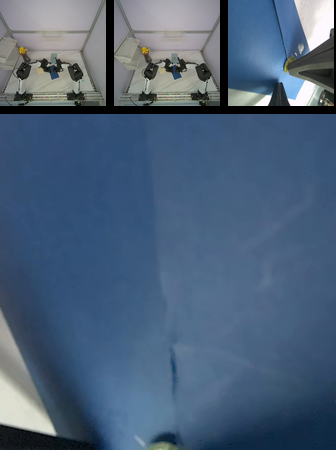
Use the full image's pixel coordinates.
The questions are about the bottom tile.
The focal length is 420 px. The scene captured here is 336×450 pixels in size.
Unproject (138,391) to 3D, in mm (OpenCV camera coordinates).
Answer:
(-7, 23, 96)

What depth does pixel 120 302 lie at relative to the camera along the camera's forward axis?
0.086 metres

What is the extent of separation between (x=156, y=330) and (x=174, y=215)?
0.081 ft

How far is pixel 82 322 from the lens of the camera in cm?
9.9

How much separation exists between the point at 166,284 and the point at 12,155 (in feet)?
0.141

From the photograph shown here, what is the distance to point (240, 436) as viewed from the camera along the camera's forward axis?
0.080m

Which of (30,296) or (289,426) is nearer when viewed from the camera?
(289,426)

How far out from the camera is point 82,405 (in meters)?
0.115

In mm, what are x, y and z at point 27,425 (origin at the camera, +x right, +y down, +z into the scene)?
(-50, 47, 150)

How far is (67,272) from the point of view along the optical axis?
9.4 centimetres

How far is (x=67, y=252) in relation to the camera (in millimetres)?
90

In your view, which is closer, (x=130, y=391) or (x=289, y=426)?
(x=289, y=426)

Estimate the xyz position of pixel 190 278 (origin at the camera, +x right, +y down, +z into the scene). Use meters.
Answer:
(0.004, -0.001, 0.071)

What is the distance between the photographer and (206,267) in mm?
68

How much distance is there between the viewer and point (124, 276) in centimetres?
8.2

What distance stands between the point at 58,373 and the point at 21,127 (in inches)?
2.49

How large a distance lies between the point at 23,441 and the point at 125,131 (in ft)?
0.257

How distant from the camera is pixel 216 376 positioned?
0.078m

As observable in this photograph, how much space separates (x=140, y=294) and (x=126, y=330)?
0.037ft

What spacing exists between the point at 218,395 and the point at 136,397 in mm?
25
